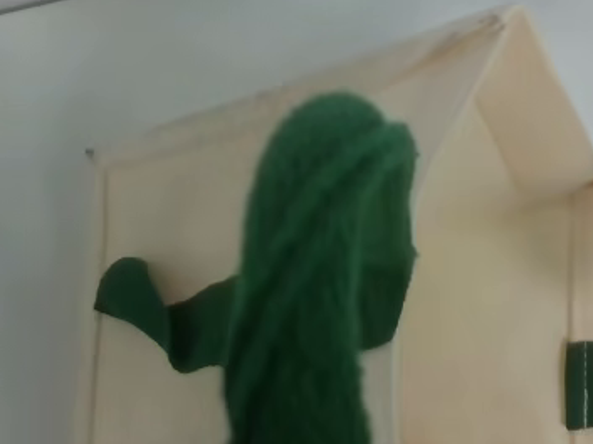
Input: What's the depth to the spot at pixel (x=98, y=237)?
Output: 48.5 centimeters
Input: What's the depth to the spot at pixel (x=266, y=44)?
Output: 52.4 centimeters
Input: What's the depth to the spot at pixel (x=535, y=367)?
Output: 44.8 centimeters
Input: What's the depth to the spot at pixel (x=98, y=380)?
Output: 46.5 centimeters
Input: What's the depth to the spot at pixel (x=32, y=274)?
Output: 48.7 centimeters
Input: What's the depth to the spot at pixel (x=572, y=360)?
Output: 45.4 centimeters
